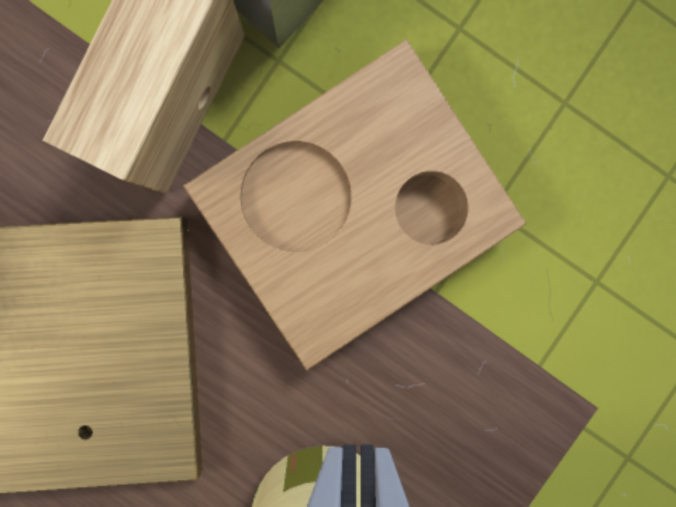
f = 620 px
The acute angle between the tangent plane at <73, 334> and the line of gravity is 90°.
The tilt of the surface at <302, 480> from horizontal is 90°.
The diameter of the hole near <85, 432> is 5 mm.
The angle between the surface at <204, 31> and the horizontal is 89°.
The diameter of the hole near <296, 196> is 38 mm.
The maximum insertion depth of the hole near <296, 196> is 4 mm.
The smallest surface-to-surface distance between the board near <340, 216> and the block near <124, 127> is 8 mm.
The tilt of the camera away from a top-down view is 2°.
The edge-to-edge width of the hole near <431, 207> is 26 mm.
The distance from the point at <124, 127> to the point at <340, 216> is 77 mm.
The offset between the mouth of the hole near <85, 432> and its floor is 8 mm.
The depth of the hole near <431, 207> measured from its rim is 13 mm.
